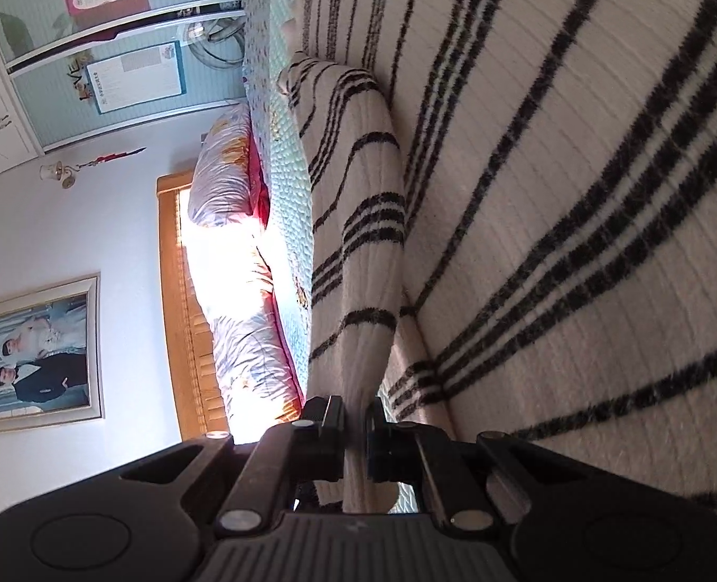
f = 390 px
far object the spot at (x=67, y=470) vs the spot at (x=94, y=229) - the spot at (x=94, y=229)
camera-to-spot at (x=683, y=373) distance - 0.08 m
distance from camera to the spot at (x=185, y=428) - 1.37 m
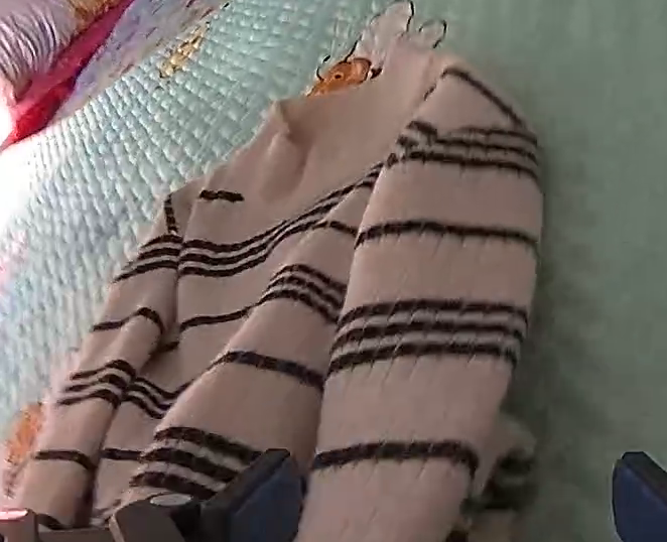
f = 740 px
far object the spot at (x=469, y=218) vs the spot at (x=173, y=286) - the spot at (x=173, y=286)
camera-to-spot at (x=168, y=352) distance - 0.39 m
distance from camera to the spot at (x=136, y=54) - 1.11 m
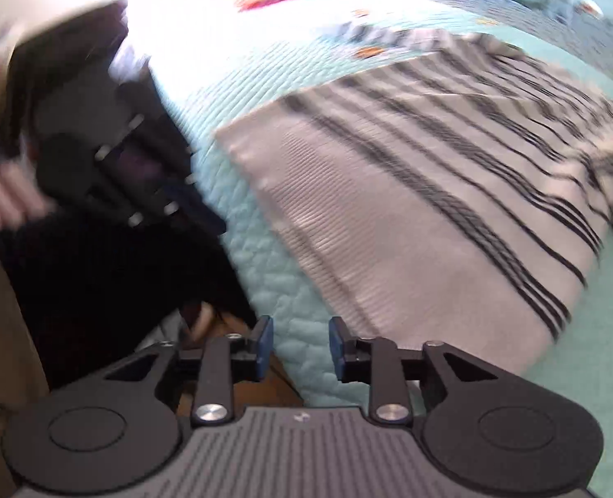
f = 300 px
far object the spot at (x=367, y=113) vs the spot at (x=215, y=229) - the spot at (x=367, y=113)
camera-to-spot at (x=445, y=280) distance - 0.17 m
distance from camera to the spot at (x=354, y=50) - 0.48 m
